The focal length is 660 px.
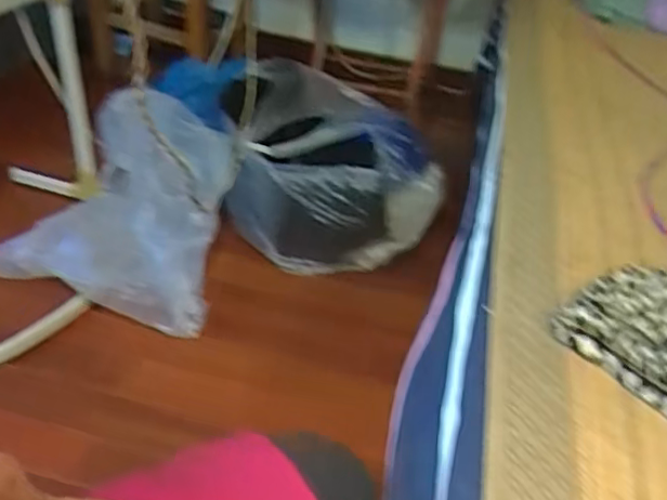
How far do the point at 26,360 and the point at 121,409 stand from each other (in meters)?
0.166

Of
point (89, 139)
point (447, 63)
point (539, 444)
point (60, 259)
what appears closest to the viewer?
point (539, 444)

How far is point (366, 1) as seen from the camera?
1483 mm

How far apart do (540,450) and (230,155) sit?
32.32 inches

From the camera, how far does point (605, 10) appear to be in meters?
1.079

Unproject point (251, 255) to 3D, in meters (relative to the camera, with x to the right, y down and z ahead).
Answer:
(-0.142, 0.010, 1.163)

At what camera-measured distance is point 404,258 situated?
1.132 meters

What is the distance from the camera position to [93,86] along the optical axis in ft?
5.336

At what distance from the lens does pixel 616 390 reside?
18.03 inches

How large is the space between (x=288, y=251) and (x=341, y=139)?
219 mm

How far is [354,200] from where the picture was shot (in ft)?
3.444

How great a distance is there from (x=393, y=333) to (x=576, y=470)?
0.658 m

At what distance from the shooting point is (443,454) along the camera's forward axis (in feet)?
1.403

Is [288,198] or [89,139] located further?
[89,139]

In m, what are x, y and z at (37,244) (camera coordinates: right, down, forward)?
(-0.458, -0.009, 1.053)

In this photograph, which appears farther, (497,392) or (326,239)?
(326,239)

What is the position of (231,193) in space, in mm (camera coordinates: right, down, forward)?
(-173, -97, 1133)

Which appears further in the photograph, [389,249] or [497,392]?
[389,249]

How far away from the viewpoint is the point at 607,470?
399 mm

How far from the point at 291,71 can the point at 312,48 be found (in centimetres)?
43.0

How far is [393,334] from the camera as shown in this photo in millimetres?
1054

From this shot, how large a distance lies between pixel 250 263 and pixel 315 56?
2.021 ft

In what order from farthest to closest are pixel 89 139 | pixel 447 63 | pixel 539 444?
pixel 447 63 > pixel 89 139 > pixel 539 444
